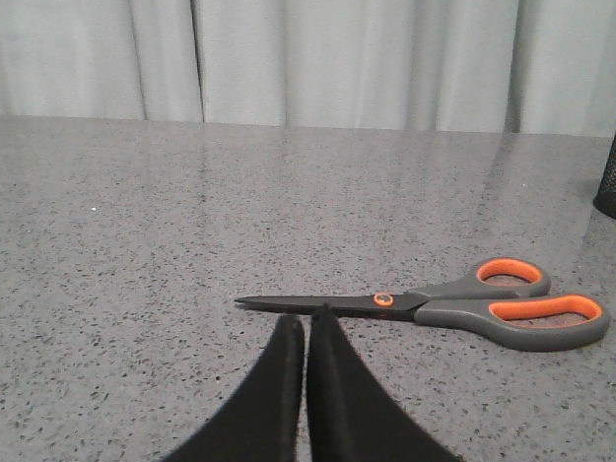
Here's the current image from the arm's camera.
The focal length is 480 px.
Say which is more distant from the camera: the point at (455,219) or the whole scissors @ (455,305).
The point at (455,219) is farther.
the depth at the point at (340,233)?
About 35.7 centimeters.
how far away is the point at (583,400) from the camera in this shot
The point at (583,400) sits about 22.1 centimeters away.
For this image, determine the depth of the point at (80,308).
Roughly 26.2 centimeters from the viewpoint.
